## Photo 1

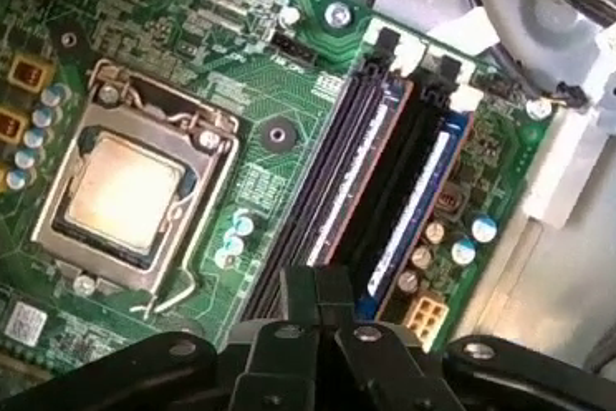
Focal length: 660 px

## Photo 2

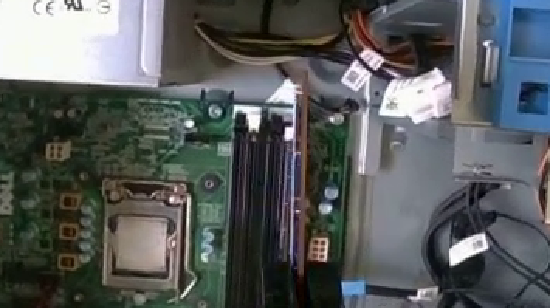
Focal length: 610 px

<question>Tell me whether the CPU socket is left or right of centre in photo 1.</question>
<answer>left</answer>
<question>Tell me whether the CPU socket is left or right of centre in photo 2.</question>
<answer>left</answer>
